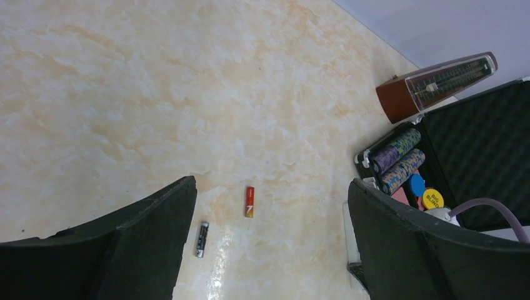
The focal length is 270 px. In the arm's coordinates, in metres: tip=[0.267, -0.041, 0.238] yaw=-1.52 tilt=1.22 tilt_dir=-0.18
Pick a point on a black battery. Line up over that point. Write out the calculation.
Black battery: pixel (202, 239)
Going straight down, the gripper lands at: (172, 208)
Error right in the picture ≈ 0.039 m
Error up in the picture ≈ -0.037 m
Picture right, in the arm's axes = (cos(yaw), sin(yaw)) = (cos(-1.52), sin(-1.52)) = (0.051, -0.999)
Picture up, in the arm's axes = (-sin(yaw), cos(yaw)) = (0.999, 0.051)
Move = error right * picture right + error up * picture up = 0.039 * (0.051, -0.999) + (-0.037) * (0.999, 0.051) = (-0.035, -0.041) m
New position = tip + move = (0.267, -0.041) + (-0.035, -0.041) = (0.232, -0.082) m
Distance to move = sqrt((-0.035)^2 + (-0.041)^2) = 0.054 m
Lined up already (within 0.02 m)? 0.054 >= 0.02, so no
